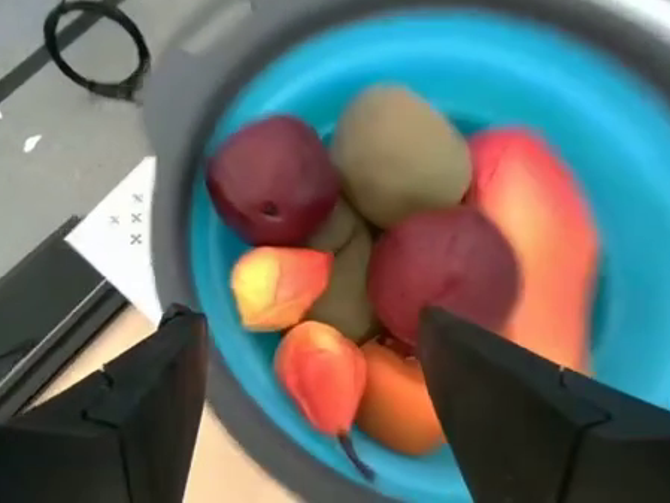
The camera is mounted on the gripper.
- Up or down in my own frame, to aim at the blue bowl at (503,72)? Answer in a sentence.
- As shown by the wrist cam, the gripper reaches the blue bowl at (503,72) in aim by moving up.
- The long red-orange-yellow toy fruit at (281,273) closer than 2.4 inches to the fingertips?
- Yep
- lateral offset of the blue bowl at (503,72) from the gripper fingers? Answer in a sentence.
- With respect to the gripper tips, the lateral displacement of the blue bowl at (503,72) is 3.5 inches right.
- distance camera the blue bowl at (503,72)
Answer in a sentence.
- The camera sees the blue bowl at (503,72) at a depth of 7.9 inches.
